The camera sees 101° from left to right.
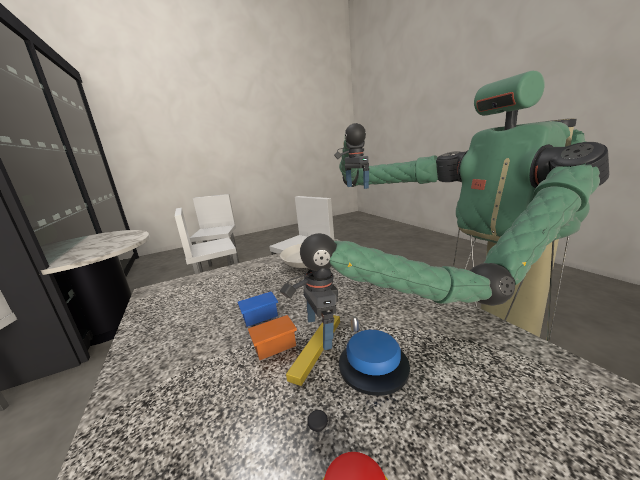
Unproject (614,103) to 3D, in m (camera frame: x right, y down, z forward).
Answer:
(2.293, -1.063, 2.061)

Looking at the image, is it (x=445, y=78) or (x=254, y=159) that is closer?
(x=445, y=78)

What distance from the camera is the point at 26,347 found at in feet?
5.564

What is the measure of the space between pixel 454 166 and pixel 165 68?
4.194 metres

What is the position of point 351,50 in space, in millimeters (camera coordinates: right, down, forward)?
(560, -3371, 4709)

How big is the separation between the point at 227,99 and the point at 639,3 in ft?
14.148

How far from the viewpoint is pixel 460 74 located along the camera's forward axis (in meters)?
3.078

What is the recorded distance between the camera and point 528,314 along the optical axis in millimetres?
1269

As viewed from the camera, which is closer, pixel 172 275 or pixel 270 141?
pixel 172 275

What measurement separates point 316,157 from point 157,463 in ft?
16.040

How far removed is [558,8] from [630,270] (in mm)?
2267

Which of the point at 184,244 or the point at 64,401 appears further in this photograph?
the point at 184,244

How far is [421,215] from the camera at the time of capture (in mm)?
4083

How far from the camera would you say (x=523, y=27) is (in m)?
2.462

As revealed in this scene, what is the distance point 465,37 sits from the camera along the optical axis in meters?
2.939

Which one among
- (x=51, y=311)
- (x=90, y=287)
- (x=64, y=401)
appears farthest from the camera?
(x=90, y=287)

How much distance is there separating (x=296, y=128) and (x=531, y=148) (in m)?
4.209

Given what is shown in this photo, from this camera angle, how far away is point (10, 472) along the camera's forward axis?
121.5 cm

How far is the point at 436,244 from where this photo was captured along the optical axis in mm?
3404

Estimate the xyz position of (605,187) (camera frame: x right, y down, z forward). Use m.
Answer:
(2.380, -0.438, 2.207)

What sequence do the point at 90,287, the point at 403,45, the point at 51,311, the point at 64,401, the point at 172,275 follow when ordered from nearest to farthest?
the point at 64,401, the point at 51,311, the point at 90,287, the point at 172,275, the point at 403,45

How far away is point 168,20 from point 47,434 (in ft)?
14.922

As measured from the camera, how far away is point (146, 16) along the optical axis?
3.439 metres
